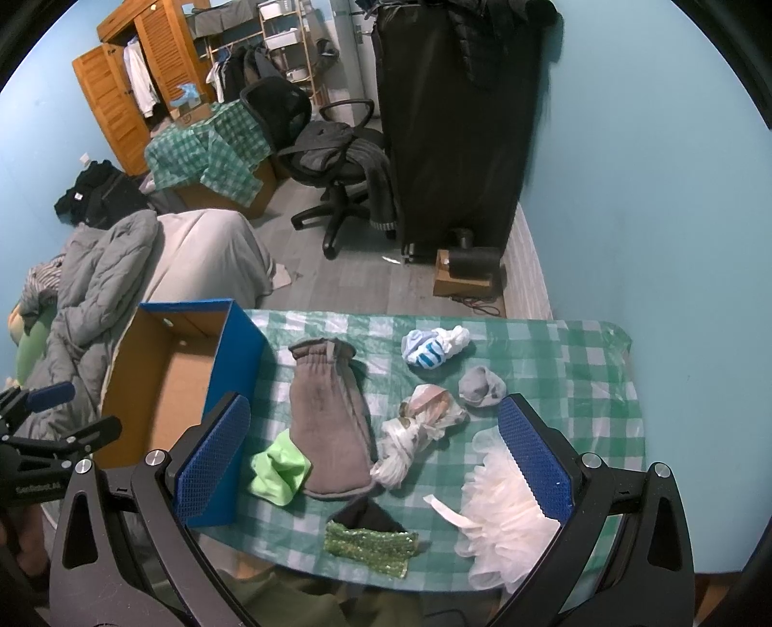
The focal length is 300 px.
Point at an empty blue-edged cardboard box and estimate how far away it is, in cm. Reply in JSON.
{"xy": [159, 380], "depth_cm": 43.8}
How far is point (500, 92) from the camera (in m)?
0.64
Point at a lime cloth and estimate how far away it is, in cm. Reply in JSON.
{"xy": [277, 470], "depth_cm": 31.0}
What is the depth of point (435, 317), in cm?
44.5
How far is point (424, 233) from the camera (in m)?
1.22
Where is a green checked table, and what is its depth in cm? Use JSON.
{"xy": [554, 347], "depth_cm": 38.6}
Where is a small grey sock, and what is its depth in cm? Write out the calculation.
Position in the image: (479, 386)
Opposite edges: (464, 404), (495, 373)
Size in pixels = sqrt((495 - 464)^2 + (404 - 373)^2) = 44 px
Physical size ≈ 5.3 cm
Depth = focal length * physical size / size in pixels = 300 * 5.3 / 44 = 36.1 cm
